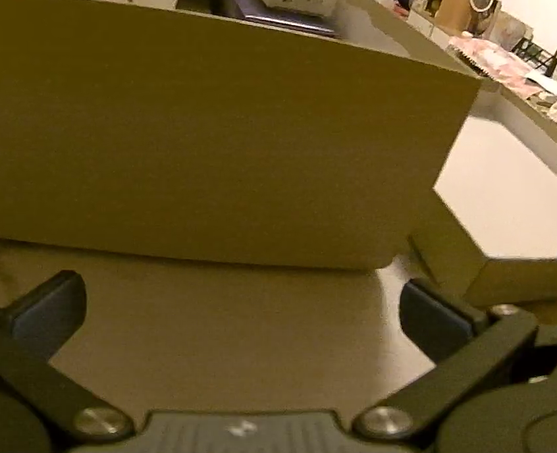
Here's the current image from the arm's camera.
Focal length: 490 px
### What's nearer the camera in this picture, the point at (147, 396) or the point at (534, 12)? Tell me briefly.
The point at (147, 396) is closest.

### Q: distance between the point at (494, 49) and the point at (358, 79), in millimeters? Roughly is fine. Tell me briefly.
I'd say 2773 mm.

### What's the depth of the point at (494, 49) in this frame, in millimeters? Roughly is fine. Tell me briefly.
2481 mm or so.

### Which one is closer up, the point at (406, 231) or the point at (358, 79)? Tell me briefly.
Closer: the point at (358, 79)

